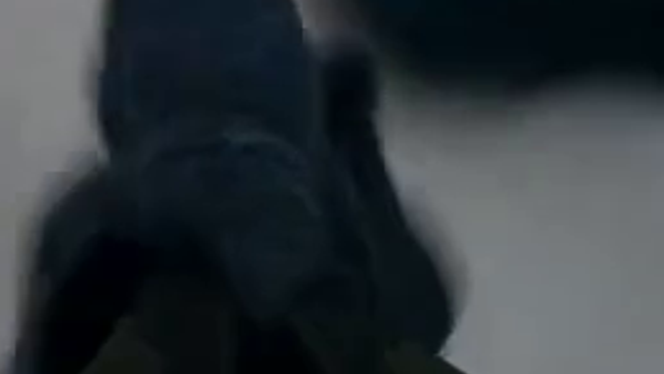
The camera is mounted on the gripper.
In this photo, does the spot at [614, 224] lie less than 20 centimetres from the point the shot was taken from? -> No
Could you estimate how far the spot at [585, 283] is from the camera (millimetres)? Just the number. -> 381
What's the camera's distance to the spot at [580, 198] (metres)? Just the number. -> 0.402
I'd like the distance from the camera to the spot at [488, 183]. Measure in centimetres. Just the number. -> 39.0
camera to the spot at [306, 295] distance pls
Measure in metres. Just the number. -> 0.087
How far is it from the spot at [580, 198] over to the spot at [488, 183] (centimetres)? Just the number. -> 4.4
